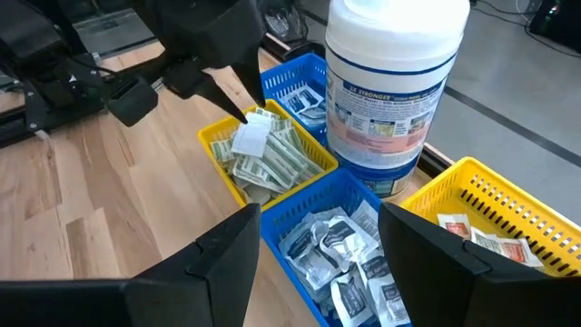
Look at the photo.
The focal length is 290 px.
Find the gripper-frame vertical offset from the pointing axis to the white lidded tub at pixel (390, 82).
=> up: 3.6 cm
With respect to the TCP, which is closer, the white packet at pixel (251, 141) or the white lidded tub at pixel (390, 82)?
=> white lidded tub
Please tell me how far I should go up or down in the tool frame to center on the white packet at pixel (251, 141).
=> down: 3.8 cm
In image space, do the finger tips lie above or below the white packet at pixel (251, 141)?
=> below
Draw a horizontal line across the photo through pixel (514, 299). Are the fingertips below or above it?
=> above
